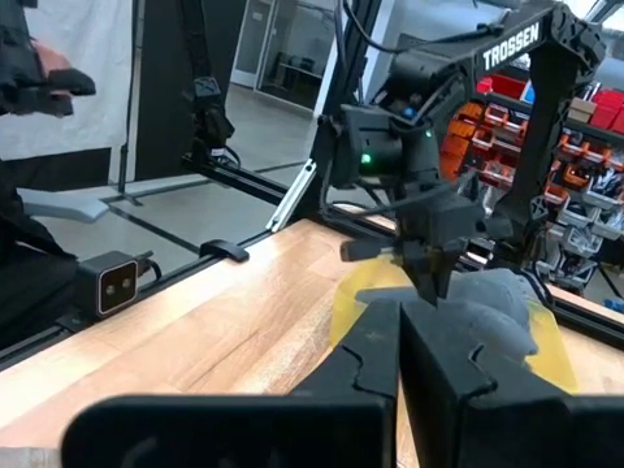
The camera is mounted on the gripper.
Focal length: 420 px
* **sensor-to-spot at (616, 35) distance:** 3.179 metres.
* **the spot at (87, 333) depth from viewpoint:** 0.374 metres.
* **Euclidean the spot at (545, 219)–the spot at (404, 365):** 0.628 metres.
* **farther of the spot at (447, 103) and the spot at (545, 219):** The spot at (545, 219).
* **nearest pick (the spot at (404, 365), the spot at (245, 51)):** The spot at (404, 365).
